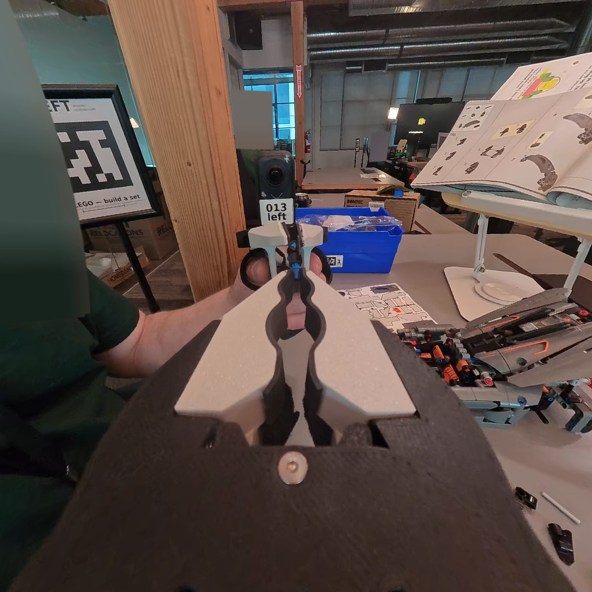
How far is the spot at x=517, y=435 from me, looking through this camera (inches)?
~10.2in

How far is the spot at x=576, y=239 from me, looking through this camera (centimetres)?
~196.1cm

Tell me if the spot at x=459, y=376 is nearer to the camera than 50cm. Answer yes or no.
Yes

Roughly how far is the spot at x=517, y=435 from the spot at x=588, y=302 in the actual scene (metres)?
~0.383m

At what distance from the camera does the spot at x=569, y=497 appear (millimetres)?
~214mm

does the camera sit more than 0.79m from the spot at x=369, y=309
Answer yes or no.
No

